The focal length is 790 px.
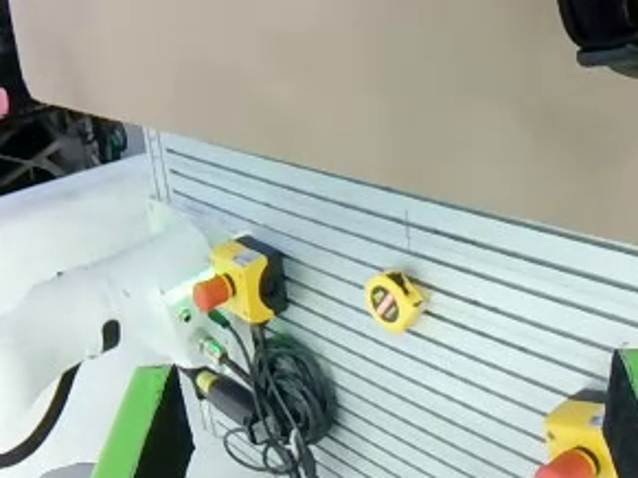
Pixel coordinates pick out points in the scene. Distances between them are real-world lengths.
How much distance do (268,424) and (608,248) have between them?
607mm

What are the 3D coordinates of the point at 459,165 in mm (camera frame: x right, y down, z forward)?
(85, -44, 477)

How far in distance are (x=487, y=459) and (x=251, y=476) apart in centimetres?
56.1

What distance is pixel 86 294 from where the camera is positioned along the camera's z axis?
955 millimetres

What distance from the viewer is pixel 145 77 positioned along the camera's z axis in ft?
2.491

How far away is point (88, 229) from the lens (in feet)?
7.115

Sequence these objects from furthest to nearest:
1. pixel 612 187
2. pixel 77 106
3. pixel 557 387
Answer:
pixel 77 106 → pixel 557 387 → pixel 612 187

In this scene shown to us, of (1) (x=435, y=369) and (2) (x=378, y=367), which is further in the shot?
(2) (x=378, y=367)

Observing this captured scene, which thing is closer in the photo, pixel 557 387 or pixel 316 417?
pixel 557 387

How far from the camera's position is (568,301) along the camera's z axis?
0.624m

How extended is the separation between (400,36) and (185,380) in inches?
35.46

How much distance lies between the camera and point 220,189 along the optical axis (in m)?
1.007

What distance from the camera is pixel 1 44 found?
6.400 feet

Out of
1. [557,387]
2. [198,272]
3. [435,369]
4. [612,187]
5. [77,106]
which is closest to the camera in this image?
[612,187]

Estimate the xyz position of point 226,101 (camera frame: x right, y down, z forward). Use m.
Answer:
(-0.078, -0.114, 0.659)

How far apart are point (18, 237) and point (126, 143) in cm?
115.0

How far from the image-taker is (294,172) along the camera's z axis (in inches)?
34.03

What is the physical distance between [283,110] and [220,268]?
1.255 ft

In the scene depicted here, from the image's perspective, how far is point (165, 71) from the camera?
2.378 ft

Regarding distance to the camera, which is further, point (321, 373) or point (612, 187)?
point (321, 373)

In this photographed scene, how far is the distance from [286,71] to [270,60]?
1.8 cm

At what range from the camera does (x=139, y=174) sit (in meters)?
2.293

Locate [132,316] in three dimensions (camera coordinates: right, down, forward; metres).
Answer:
(-0.237, 0.101, 0.992)
